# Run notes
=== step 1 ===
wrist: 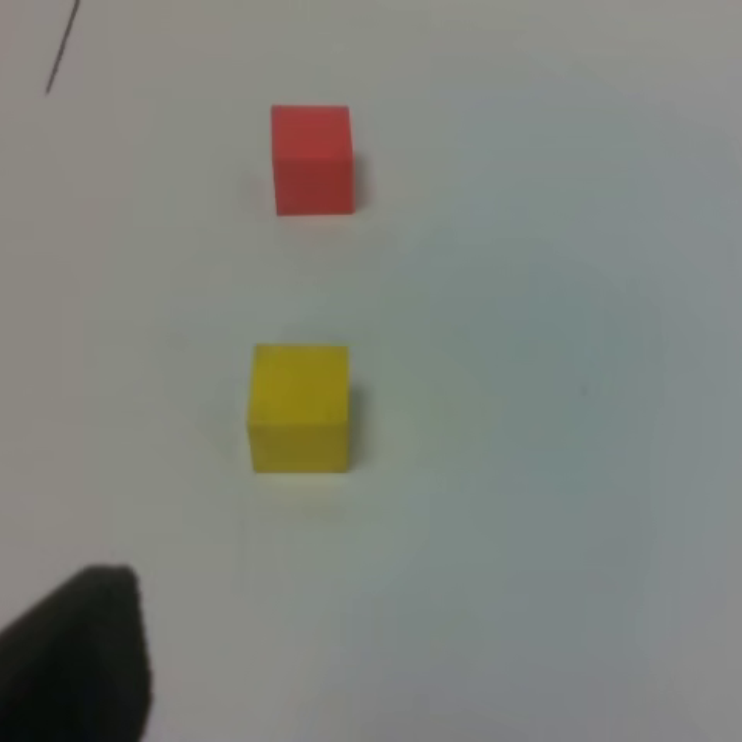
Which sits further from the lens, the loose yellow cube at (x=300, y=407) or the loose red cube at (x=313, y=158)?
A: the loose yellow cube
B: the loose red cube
B
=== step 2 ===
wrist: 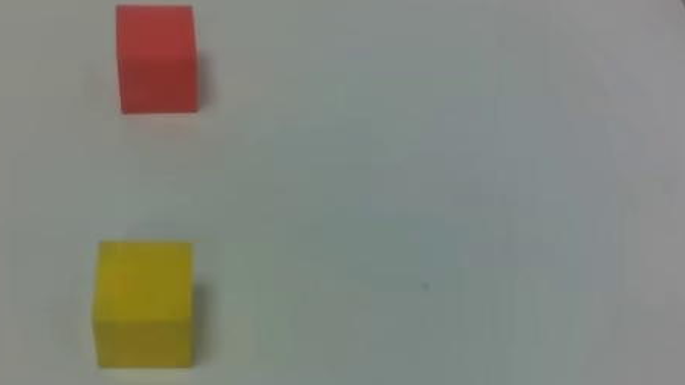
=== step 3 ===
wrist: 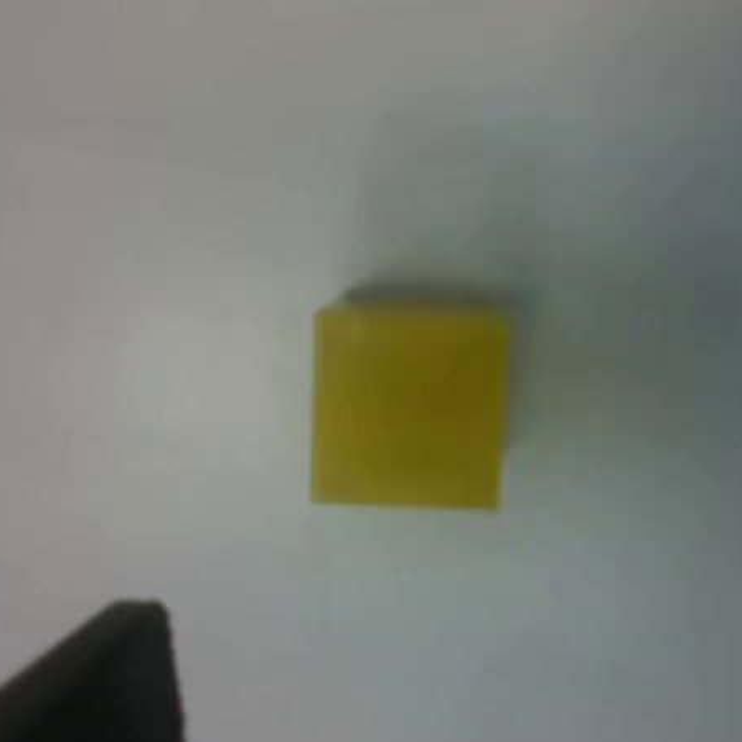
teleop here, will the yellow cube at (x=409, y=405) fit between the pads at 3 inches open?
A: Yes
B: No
A
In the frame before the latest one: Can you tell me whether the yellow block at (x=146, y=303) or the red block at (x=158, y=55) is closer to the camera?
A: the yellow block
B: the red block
A
